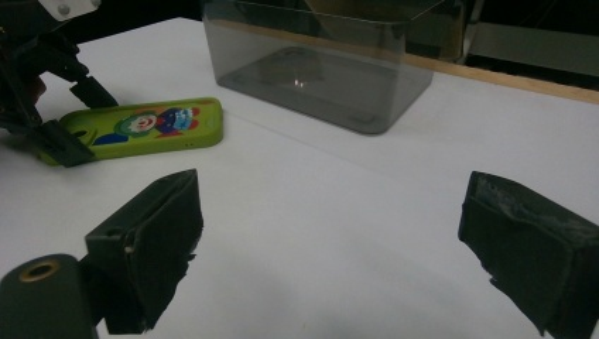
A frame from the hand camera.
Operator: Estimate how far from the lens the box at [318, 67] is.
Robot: 27.3 cm
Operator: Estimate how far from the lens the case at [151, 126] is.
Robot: 28.2 cm
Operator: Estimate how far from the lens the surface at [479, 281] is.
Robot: 16.9 cm
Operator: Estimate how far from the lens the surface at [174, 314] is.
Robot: 15.9 cm
